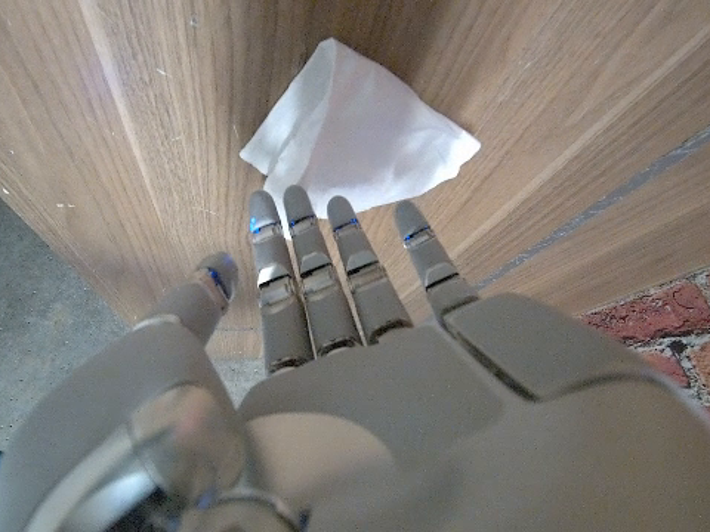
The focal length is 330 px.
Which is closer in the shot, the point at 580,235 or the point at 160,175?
the point at 160,175

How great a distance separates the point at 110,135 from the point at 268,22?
4.44 inches

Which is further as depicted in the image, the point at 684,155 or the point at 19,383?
the point at 19,383

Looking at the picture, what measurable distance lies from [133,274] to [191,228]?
11.7 cm

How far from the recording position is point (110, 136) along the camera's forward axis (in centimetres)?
17.5

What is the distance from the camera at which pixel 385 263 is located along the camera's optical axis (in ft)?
1.196

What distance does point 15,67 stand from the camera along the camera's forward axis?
5.31 inches

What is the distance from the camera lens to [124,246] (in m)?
0.272

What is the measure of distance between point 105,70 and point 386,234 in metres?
0.230

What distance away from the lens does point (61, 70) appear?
0.140 m

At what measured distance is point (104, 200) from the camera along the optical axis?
0.717ft

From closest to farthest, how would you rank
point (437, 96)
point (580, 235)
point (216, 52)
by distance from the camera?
1. point (216, 52)
2. point (437, 96)
3. point (580, 235)

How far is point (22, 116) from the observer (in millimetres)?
155

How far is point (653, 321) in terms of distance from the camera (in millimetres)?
520

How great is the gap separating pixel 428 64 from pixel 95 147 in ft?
0.638

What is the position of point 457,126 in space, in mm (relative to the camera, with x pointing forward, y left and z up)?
(208, -58, 75)

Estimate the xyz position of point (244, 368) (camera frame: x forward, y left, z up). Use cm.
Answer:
(70.3, 24.9, -21.2)

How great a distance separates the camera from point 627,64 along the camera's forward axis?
19.5 cm

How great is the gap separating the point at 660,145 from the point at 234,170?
283mm

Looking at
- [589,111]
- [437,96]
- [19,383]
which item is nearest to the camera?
[437,96]

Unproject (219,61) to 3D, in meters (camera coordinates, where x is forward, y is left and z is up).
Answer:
(0.152, 0.066, 0.091)

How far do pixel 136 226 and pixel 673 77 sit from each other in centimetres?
35.5

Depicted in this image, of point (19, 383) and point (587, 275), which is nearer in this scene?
point (587, 275)
